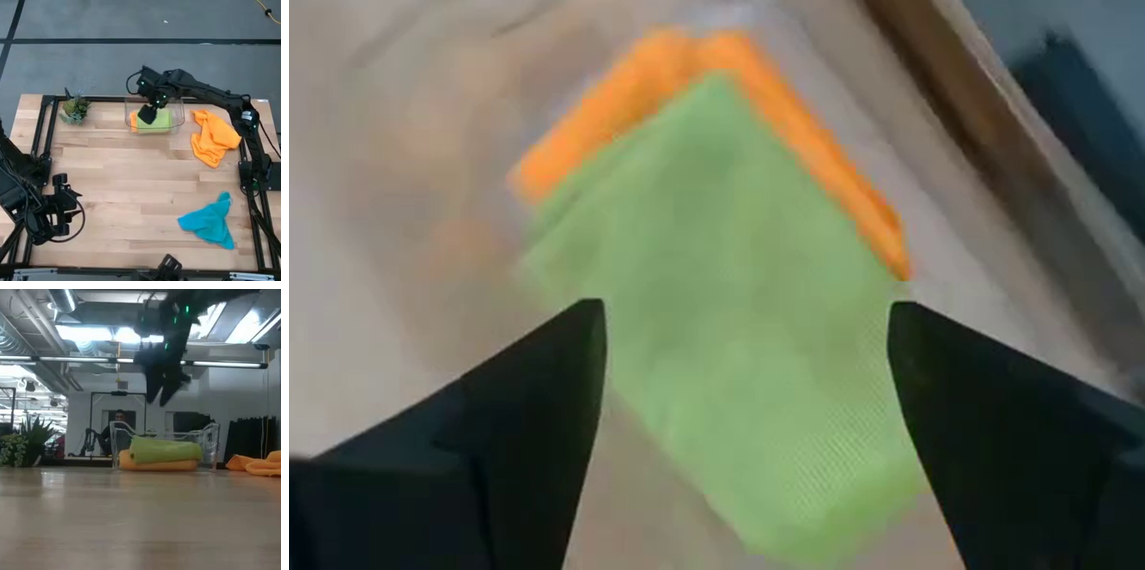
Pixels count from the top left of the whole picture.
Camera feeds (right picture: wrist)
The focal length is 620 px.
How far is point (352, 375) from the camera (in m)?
0.258
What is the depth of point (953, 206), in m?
0.262
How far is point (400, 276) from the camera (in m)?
0.259
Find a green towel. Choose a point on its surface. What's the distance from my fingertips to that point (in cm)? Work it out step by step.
Where the fingertips would meet: at (764, 335), depth ≈ 10.9 cm
Green towel: at (733, 297), depth ≈ 21.0 cm
Ahead = object depth − fingertip depth = 21.0 − 10.9 = 10.1 cm
Right of the fingertips ≈ -0.1 cm
Down from the fingertips ≈ 0.4 cm
Distance = √(ahead² + right² + down²) = √(10.1² + (-0.1)² + 0.4²) = 10.1 cm
